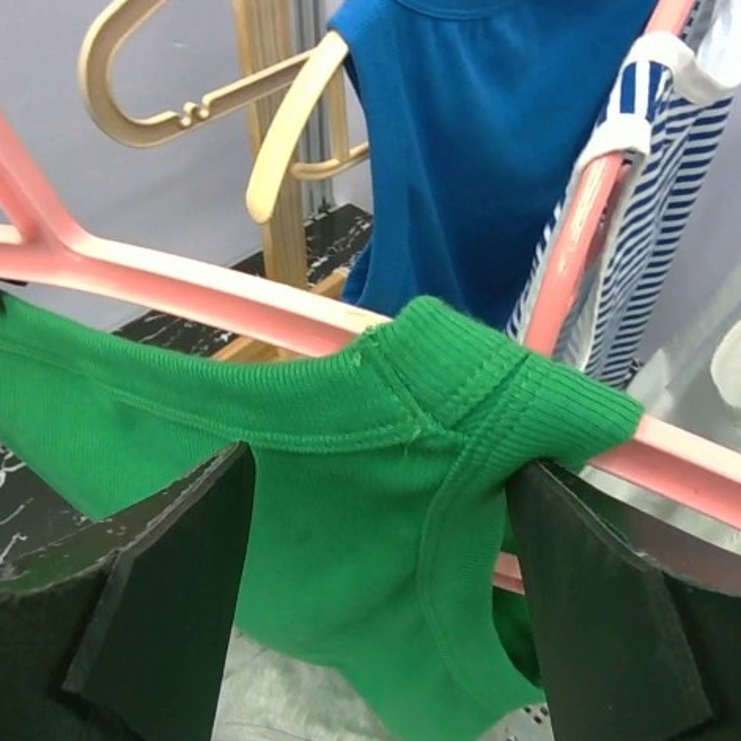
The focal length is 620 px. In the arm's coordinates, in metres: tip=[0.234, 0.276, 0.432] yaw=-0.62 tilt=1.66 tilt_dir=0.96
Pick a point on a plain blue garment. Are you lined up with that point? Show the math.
Plain blue garment: pixel (480, 87)
Spot straight below the gripper: (373, 458)
Offset right in the image ~ 0.056 m
Offset up in the image ~ 0.259 m
Image right, in the arm's axes = (cos(yaw), sin(yaw)) = (cos(-0.62), sin(-0.62)) = (0.814, -0.581)
Image up, in the arm's axes = (-sin(yaw), cos(yaw)) = (0.581, 0.814)
Move = offset right * image right + offset up * image up = 0.056 * (0.814, -0.581) + 0.259 * (0.581, 0.814) = (0.196, 0.178) m
New position = tip + move = (0.234, 0.276) + (0.196, 0.178) = (0.430, 0.454) m
Length of the move = sqrt(0.196**2 + 0.178**2) = 0.265 m
Lined up (within 0.02 m)? 0.265 >= 0.02, so no
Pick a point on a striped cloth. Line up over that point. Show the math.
Striped cloth: pixel (669, 103)
Spot straight below the gripper: (373, 458)
Offset right in the image ~ 0.114 m
Offset up in the image ~ 0.152 m
Image right, in the arm's axes = (cos(yaw), sin(yaw)) = (cos(-0.62), sin(-0.62)) = (0.814, -0.581)
Image up, in the arm's axes = (-sin(yaw), cos(yaw)) = (0.581, 0.814)
Move = offset right * image right + offset up * image up = 0.114 * (0.814, -0.581) + 0.152 * (0.581, 0.814) = (0.181, 0.057) m
New position = tip + move = (0.234, 0.276) + (0.181, 0.057) = (0.415, 0.333) m
Length of the move = sqrt(0.181**2 + 0.057**2) = 0.190 m
Lined up before the move (within 0.02 m)? 0.190 >= 0.02, so no
